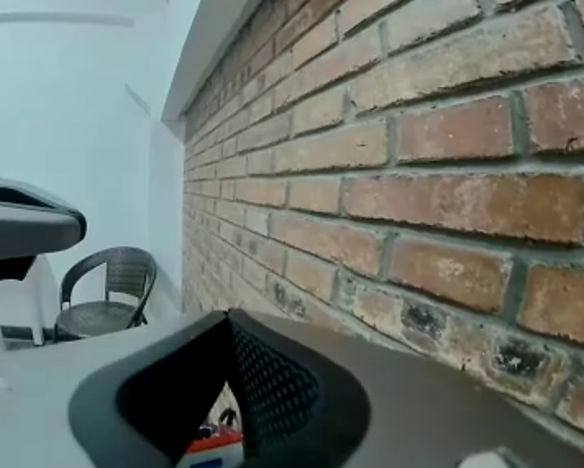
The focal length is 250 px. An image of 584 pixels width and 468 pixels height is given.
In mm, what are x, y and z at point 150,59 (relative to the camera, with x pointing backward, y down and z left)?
(-1107, -1058, 830)

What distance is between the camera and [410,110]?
222mm

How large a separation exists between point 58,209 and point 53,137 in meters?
1.47

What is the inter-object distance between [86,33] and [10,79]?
1.846ft

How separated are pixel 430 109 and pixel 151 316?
5.344 feet

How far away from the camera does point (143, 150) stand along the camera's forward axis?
46.99 inches

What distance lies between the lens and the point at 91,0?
796 millimetres

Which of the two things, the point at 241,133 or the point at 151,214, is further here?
the point at 151,214

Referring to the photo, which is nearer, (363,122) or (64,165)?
(363,122)

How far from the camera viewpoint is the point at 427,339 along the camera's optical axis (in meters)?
0.23

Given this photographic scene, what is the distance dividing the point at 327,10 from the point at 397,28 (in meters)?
0.14

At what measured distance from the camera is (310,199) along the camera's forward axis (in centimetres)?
36.3

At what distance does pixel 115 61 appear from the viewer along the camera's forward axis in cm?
100.1

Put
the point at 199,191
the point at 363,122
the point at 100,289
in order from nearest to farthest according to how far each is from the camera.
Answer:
the point at 363,122, the point at 199,191, the point at 100,289

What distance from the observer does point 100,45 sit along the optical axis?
3.036 feet

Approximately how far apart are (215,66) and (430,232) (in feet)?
2.77

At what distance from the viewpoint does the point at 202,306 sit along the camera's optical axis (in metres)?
0.94

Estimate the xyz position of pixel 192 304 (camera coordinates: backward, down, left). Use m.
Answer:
(-1.090, 0.341, 0.445)

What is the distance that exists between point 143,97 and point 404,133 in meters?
1.50

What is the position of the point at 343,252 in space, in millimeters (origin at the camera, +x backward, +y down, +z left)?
(-317, 23, -64)

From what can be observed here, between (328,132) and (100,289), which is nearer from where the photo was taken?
(328,132)

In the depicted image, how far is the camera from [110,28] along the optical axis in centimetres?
92.8

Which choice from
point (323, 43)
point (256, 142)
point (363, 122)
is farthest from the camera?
point (256, 142)
